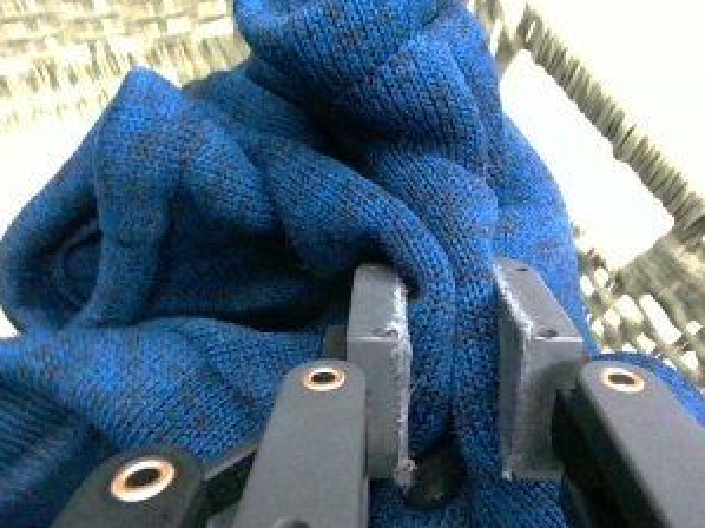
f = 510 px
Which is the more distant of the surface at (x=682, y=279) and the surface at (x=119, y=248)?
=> The surface at (x=682, y=279)
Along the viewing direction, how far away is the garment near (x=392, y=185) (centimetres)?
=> 10.3 cm
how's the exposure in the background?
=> Very bright, washed out in places
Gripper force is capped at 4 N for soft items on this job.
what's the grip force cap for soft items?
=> 4 N
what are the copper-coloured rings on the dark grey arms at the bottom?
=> Ring-shaped fittings at the gripper's joints
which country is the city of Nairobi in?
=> Nairobi is in Kenya.
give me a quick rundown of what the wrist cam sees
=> A bunched-up blue knit fabric fills most of the view, with a fold of it between two grey gripper jaws. Behind it is a pale woven surface, blurry and very bright in places.
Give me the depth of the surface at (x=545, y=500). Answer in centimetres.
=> 8.3 cm
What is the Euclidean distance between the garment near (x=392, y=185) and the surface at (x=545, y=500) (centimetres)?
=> 6.4 cm
